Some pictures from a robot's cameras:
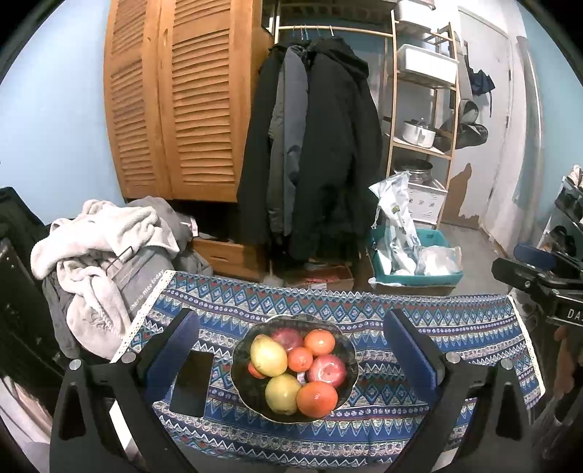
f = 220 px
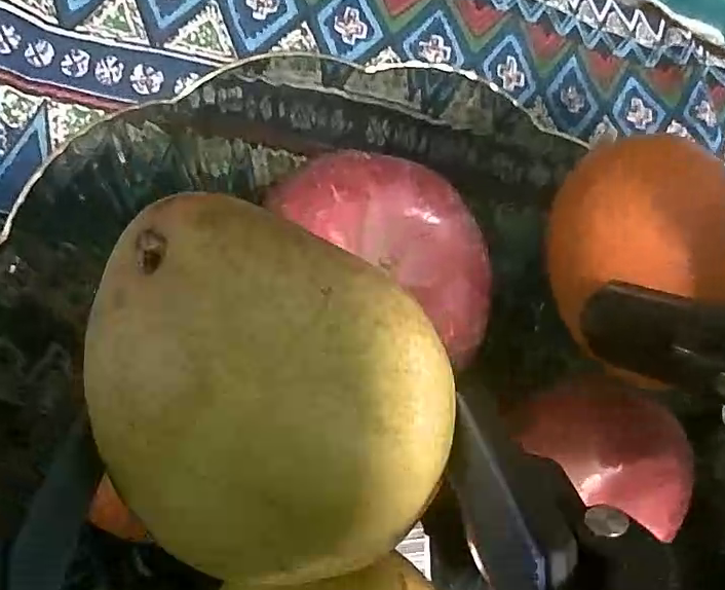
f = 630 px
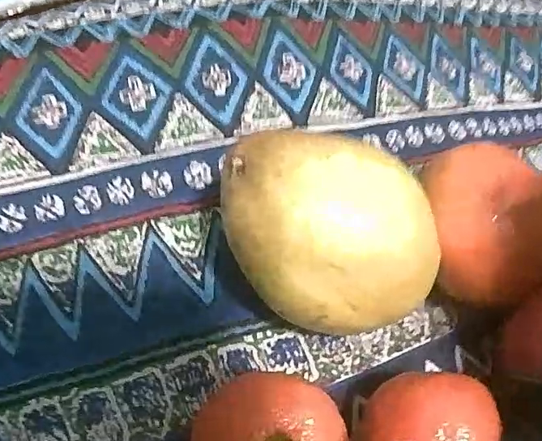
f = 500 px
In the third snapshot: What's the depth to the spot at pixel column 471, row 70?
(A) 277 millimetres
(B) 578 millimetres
A
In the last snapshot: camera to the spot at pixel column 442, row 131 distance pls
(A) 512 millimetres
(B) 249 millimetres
B
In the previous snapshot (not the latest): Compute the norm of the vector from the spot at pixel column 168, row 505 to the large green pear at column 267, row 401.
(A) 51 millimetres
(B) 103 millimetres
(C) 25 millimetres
C
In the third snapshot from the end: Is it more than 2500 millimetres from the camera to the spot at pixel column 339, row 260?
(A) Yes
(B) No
B
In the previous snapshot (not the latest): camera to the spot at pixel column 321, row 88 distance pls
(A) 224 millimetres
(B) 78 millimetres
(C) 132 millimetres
A
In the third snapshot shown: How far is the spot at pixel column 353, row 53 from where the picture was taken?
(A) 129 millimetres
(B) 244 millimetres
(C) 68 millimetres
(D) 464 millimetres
B
